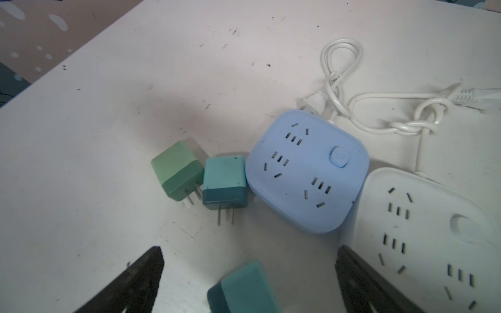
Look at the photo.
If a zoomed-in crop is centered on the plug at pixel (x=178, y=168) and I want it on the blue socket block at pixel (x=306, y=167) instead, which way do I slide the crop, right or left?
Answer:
Right
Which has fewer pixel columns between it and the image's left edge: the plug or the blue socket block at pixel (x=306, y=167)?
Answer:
The plug
